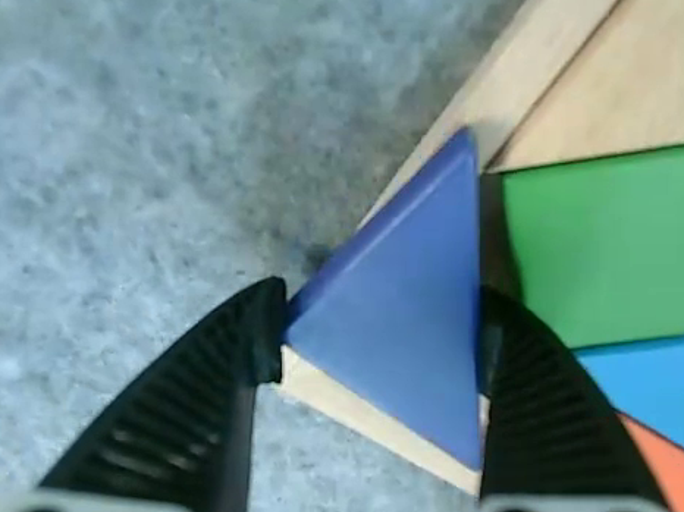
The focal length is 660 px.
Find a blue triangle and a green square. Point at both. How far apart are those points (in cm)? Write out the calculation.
Blue triangle: pixel (385, 320), depth ≈ 11.0 cm
Green square: pixel (623, 241), depth ≈ 10.8 cm
Difference across the image ≈ 4.1 cm
Depth difference = 11.0 - 10.8 = 0.2 cm
Distance = √(difference across the image² + depth difference²) = √(4.1² + 0.2²) = 4.1 cm
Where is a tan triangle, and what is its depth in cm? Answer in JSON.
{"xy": [639, 90], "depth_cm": 9.9}
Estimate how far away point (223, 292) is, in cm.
12.7
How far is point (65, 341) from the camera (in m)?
0.13
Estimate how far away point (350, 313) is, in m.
0.11
